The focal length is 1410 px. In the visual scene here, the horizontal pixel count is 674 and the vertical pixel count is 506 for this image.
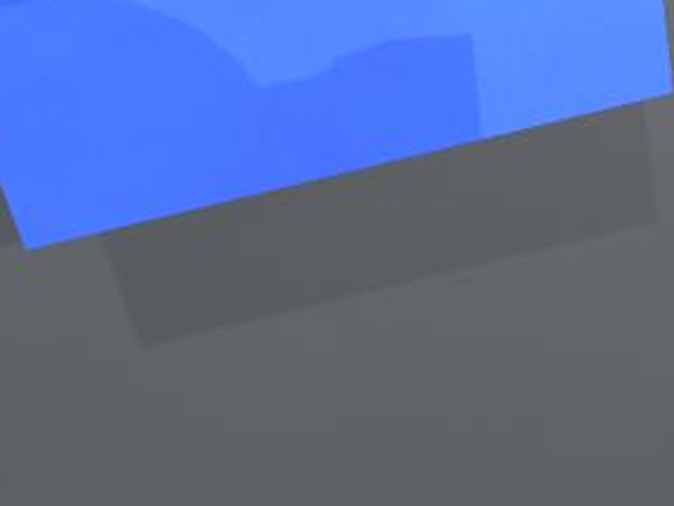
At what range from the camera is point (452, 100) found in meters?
0.214

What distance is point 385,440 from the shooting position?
1.030 feet

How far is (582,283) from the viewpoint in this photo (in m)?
0.297

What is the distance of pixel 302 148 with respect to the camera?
0.216 m

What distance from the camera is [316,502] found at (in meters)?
0.321

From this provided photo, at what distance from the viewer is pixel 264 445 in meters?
0.311

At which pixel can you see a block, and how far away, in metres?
(309, 8), 0.204 metres
